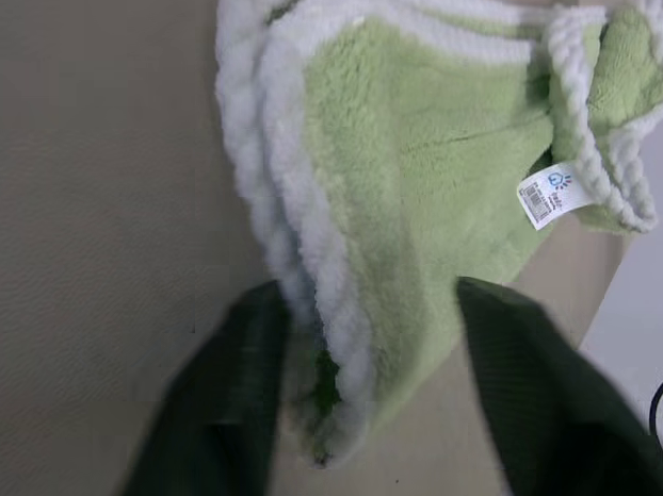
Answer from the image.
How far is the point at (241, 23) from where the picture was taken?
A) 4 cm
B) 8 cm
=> B) 8 cm
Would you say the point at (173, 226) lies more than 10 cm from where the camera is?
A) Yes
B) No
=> B) No
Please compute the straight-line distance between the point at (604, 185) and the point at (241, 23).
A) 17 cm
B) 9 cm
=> A) 17 cm
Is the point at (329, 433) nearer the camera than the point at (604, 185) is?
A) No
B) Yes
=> B) Yes
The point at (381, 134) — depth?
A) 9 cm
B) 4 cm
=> A) 9 cm
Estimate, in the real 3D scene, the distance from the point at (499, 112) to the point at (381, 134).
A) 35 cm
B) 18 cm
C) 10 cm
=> C) 10 cm
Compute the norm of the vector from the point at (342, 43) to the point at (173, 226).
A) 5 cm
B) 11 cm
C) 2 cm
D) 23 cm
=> A) 5 cm
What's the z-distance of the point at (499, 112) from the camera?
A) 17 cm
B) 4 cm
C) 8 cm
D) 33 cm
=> A) 17 cm
